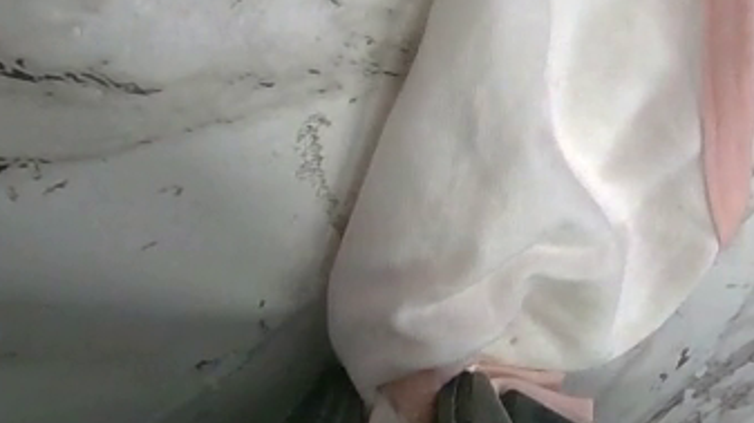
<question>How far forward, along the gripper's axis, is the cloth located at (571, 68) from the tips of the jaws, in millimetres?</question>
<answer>29 mm</answer>
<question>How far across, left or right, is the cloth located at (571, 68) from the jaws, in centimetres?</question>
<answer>Right: 3 cm</answer>
